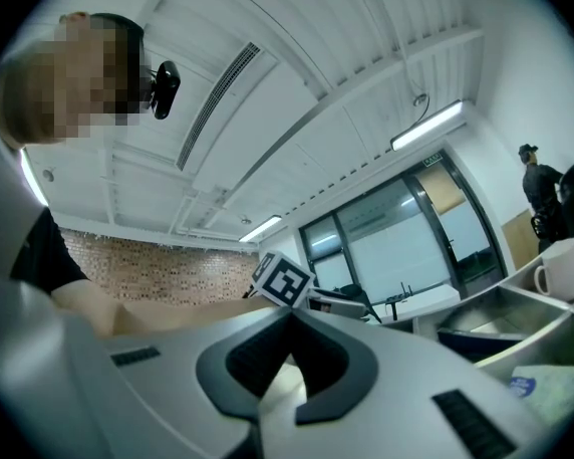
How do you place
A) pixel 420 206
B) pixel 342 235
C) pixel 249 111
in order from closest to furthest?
pixel 249 111 → pixel 420 206 → pixel 342 235

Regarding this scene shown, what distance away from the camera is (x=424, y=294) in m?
1.731

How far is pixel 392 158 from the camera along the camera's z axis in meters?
2.248

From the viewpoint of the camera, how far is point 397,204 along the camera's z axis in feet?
8.119

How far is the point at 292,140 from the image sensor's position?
158.7 centimetres

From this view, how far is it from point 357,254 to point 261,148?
2.552 m

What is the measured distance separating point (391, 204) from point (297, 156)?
6.643ft

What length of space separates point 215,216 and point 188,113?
1.945 meters

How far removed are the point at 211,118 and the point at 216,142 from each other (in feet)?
0.783

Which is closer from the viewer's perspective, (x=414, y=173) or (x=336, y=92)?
(x=336, y=92)

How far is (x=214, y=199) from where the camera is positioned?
2.601m

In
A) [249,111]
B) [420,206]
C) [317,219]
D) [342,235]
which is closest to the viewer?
[249,111]

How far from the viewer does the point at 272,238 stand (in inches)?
156.61

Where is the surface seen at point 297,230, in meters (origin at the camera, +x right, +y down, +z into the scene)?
(0.256, 0.024, 3.671)

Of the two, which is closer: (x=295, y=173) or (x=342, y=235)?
(x=295, y=173)

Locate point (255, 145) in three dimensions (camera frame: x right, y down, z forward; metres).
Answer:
(-0.335, -0.875, 1.448)

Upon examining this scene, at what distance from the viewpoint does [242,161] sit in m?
1.604

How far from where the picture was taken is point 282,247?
3686 mm

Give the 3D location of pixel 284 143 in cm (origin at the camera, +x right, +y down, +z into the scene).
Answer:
(-3.6, -99.0, 160.2)

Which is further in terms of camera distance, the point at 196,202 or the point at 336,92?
the point at 196,202

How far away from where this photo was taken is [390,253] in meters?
2.423

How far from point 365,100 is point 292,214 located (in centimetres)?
260.1

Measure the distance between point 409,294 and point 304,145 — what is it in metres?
2.910
